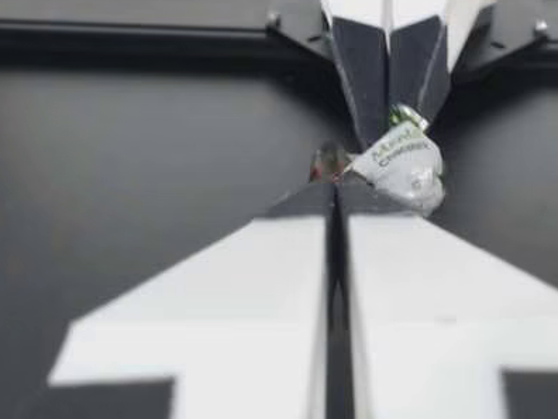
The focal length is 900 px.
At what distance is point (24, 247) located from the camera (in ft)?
1.606

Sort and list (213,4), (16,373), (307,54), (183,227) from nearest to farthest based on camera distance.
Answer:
(16,373) < (183,227) < (307,54) < (213,4)

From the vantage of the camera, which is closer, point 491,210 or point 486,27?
point 491,210

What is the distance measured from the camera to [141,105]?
0.595 metres

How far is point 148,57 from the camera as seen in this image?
2.115 ft

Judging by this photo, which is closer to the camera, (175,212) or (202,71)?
(175,212)

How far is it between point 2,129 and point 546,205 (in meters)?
0.338

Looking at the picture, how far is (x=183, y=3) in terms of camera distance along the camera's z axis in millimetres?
714

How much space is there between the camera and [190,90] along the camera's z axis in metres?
0.606

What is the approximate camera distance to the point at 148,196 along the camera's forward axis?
0.519 m

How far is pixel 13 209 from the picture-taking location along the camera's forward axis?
1.690 ft

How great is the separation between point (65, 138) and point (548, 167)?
29.5 cm

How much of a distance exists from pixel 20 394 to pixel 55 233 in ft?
0.358

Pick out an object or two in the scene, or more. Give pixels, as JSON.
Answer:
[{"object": "candy", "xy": [399, 168]}]

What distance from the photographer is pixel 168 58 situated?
641mm

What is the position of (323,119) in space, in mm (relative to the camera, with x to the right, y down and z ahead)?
(28, -58, 572)

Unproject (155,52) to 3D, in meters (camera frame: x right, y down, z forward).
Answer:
(-0.088, -0.112, 0.645)

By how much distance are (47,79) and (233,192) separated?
0.190 m
